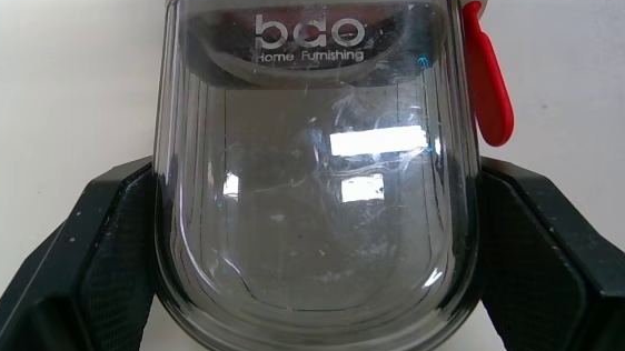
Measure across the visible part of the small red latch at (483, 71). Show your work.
Actual span ≈ 3.3 cm
Edge pixels: (465, 5), (503, 145)
Apparent span = sqrt((503 - 465)^2 + (145 - 5)^2) = 145 px
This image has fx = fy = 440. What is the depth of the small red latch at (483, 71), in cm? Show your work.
Depth = focal length * actual span / apparent span = 440 * 3.3 / 145 = 10.0 cm
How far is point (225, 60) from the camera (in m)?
0.09
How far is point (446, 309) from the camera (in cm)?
7.8
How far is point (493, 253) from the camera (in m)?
0.08
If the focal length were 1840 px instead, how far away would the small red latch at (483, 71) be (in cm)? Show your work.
Depth = focal length * actual span / apparent span = 1840 * 3.3 / 145 = 41.9 cm
